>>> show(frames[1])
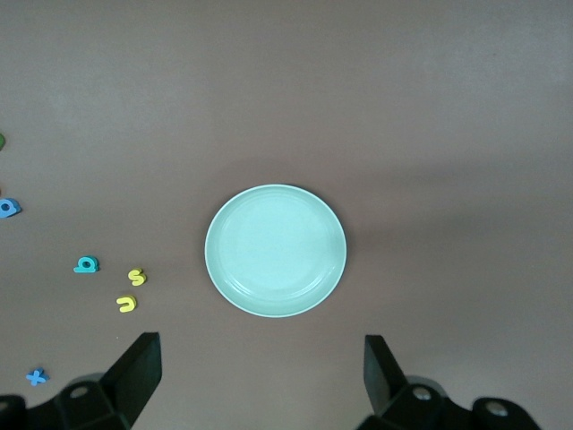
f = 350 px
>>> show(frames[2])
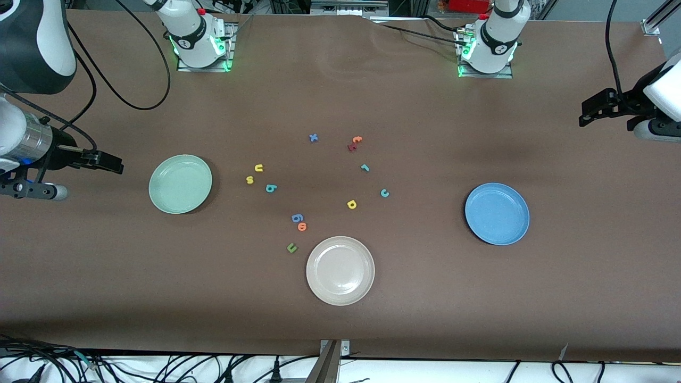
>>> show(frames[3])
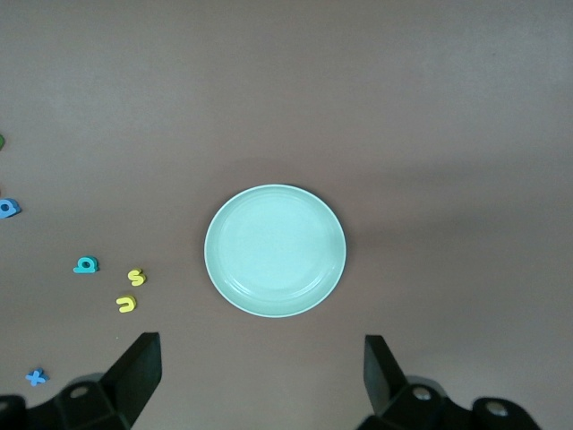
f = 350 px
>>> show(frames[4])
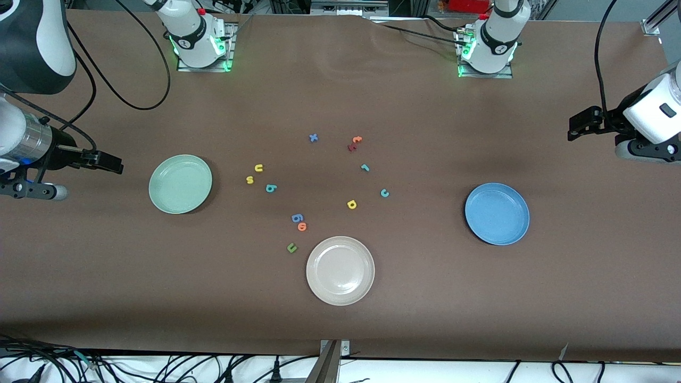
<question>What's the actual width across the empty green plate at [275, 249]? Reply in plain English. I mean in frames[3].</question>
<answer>My estimate is 0.199 m.</answer>
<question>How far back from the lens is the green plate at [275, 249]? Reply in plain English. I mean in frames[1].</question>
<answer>Somewhere near 0.506 m.</answer>
